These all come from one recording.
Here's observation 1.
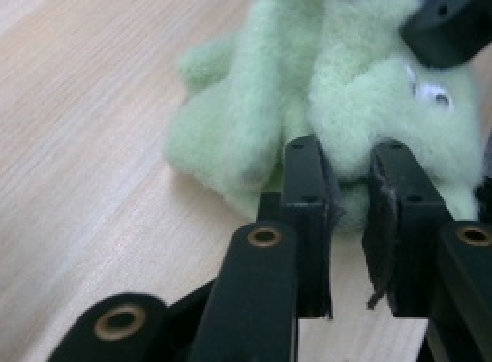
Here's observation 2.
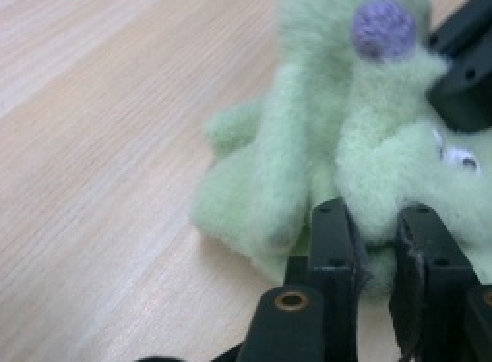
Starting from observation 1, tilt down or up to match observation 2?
up
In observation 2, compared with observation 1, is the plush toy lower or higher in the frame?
lower
